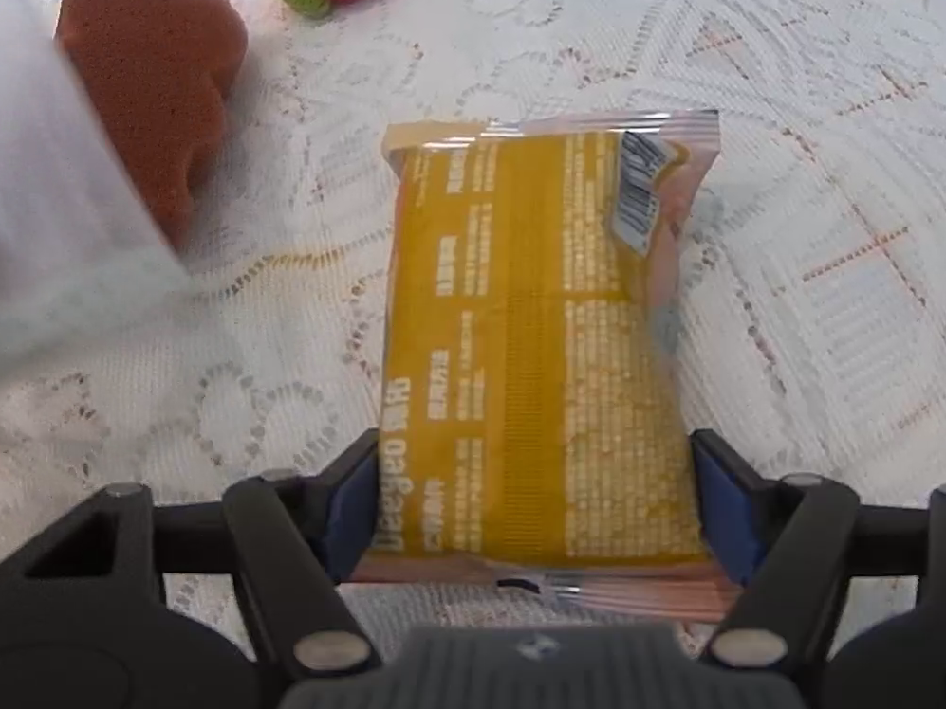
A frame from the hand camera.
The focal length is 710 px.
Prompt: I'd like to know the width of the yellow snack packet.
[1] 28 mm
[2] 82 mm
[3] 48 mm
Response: [3] 48 mm

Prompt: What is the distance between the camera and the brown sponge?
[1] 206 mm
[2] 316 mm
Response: [1] 206 mm

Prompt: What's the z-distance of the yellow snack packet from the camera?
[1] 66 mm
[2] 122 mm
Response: [2] 122 mm

